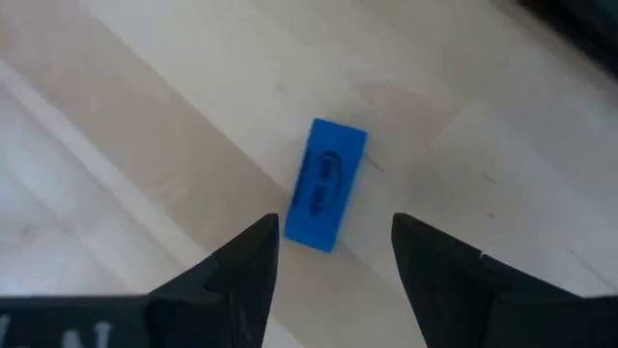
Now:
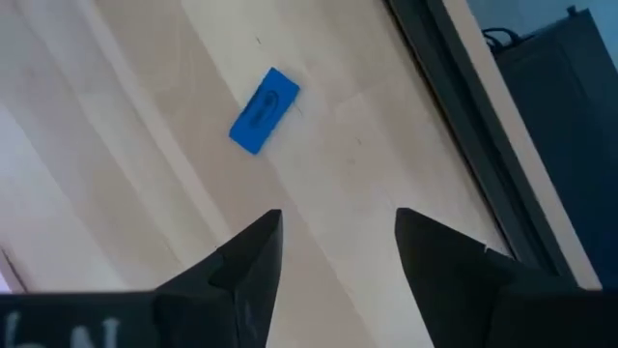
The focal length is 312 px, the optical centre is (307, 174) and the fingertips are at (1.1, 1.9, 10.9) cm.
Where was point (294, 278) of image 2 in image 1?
out of view
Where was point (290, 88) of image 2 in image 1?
[352, 138]
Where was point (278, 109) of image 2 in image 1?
[344, 176]
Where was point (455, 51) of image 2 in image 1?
out of view
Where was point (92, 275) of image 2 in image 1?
out of view
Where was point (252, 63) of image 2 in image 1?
[284, 122]
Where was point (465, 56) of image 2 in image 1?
out of view
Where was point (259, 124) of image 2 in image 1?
[324, 208]
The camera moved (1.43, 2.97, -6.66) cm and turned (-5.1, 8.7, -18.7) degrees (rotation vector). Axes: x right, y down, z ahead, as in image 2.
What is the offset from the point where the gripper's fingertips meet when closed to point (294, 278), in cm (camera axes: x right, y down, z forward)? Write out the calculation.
Same point in image 1: out of view, so can't triangulate
Estimated depth ≈ 20.4 cm
Right of the camera = (x − centre x) × depth / focal length = (294 − 307) × 20.4 / 312 = -0.8 cm
Down from the camera = (y − centre y) × depth / focal length = (278 − 174) × 20.4 / 312 = 6.8 cm
Offset = (right, down, depth) − fingertips = (-0.8, 6.8, 20.4) − (1.1, 1.9, 10.9) = (-1.9, 4.9, 9.5) cm
Between the fingers? no
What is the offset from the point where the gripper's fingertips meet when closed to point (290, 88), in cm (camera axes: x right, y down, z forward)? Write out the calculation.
Same point in image 1: (352, 138)
Lens distortion: small
With the camera's turn undone = (352, 138) rotated by (5.1, -8.7, 18.7) degrees = (319, 119)
Shift in y = 119 − 88 = 31 px
Pixels from centre = 119 − 174 = -55 px
Depth = (focal length × move down − pixels from centre × move ahead) / shift = (312 × 2.97 − (-55) × (-6.66)) / 31 = (926.64 − 366.3) / 31 = 560.34 / 31 = 18.1 cm
Right of the camera = (x − centre x) × depth / focal length = (290 − 307) × 18.1 / 312 = -1.0 cm
Down from the camera = (y − centre y) × depth / focal length = (88 − 174) × 18.1 / 312 = -5.0 cm
Offset = (right, down, depth) − fingertips = (-1.0, -5.0, 18.1) − (1.1, 1.9, 10.9) = (-2.1, -6.9, 7.2) cm
Between the fingers? no
